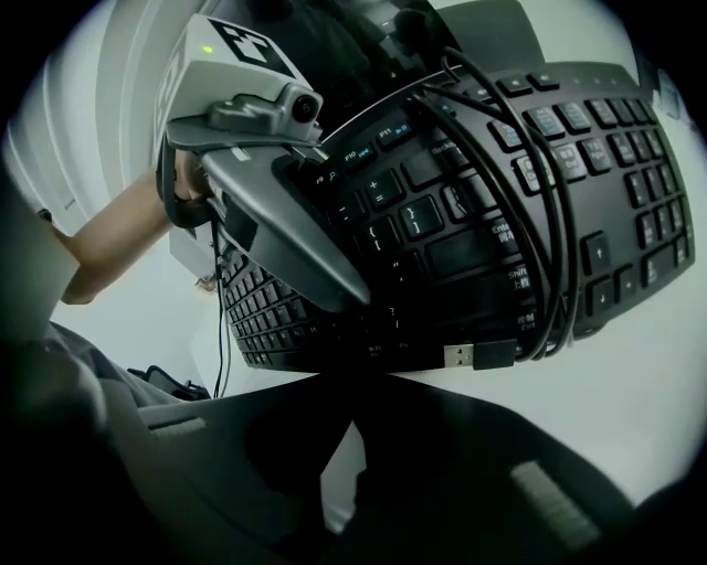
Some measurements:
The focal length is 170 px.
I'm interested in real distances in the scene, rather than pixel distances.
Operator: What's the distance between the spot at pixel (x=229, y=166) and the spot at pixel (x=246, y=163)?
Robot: Somewhere around 1.2 cm.
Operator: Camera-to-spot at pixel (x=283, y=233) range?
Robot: Roughly 8.3 cm from the viewpoint.
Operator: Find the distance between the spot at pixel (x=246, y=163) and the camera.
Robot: Maybe 8.0 cm.
